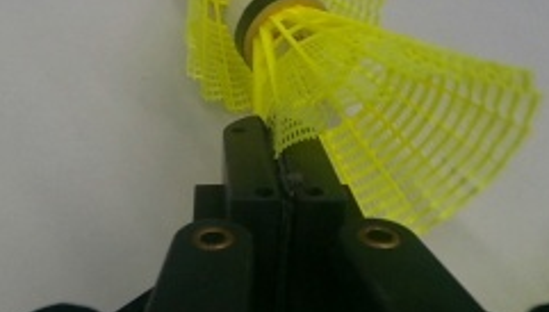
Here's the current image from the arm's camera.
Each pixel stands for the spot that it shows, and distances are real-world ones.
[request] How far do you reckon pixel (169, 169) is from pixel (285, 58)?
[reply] ~0.062 metres
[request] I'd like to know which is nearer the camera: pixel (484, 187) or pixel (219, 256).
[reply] Pixel (219, 256), by the look of it.
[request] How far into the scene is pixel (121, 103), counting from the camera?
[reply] That's 0.149 metres.
